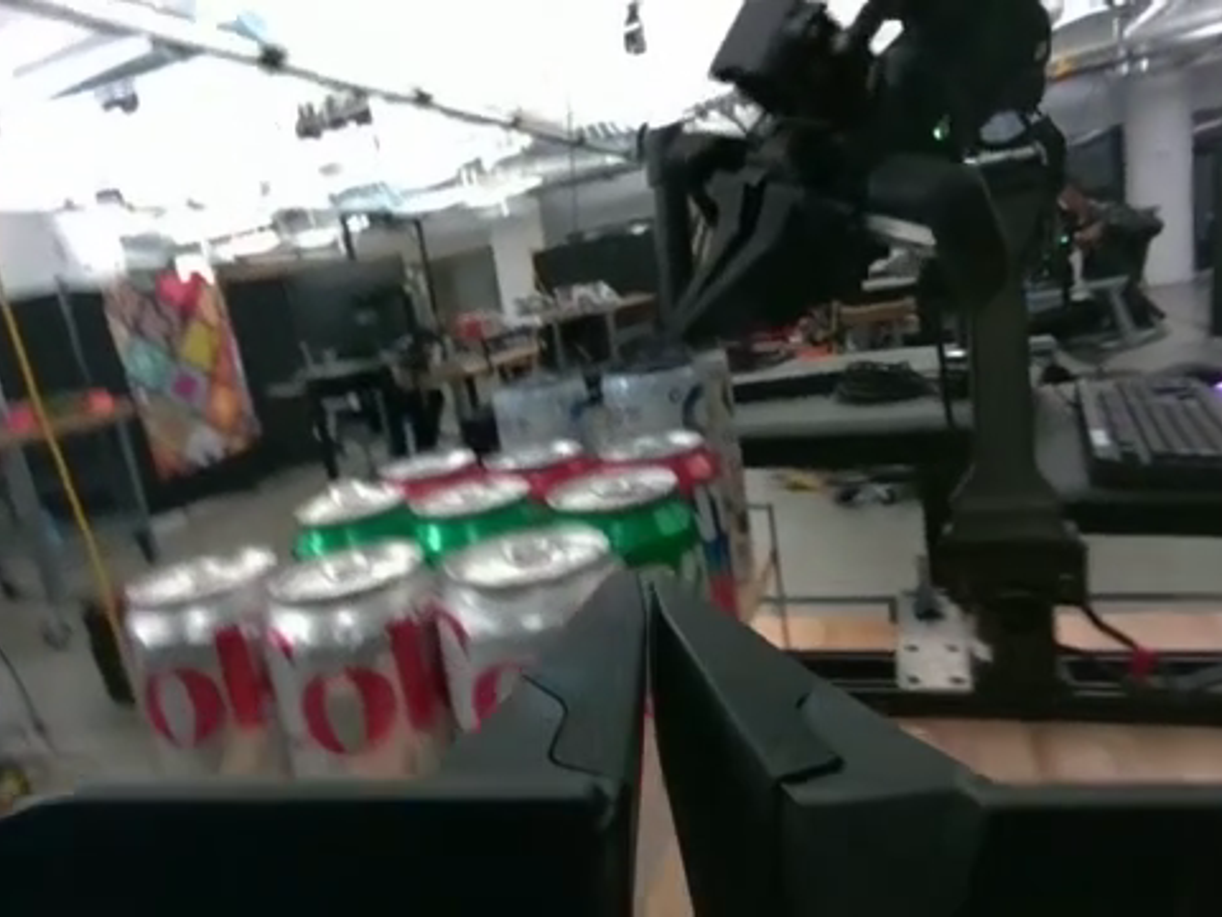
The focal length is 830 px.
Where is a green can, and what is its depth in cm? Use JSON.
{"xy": [355, 513], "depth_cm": 37.8}
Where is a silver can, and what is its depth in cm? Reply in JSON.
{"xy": [520, 582], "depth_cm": 24.9}
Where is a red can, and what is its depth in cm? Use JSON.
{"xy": [696, 457], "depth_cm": 40.4}
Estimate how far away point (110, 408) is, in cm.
390.9
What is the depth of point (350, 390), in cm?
407.6
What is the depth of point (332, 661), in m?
0.265
